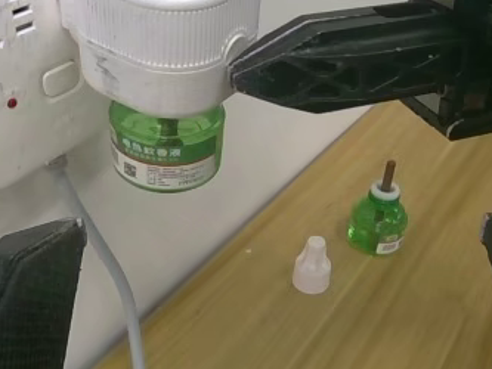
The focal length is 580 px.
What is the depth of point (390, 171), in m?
0.428
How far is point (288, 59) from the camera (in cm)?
17.6
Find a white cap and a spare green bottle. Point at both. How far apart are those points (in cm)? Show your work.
White cap: pixel (313, 267), depth ~ 40.7 cm
Spare green bottle: pixel (377, 217), depth ~ 43.7 cm
Offset in the image plane ~ 6.2 cm
Depth offset = 43.7 - 40.7 = 3.0 cm
Total distance = sqrt(offset in the image plane**2 + depth offset**2) = sqrt(6.2**2 + 3.0**2) = 6.9 cm
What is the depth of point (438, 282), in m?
0.425
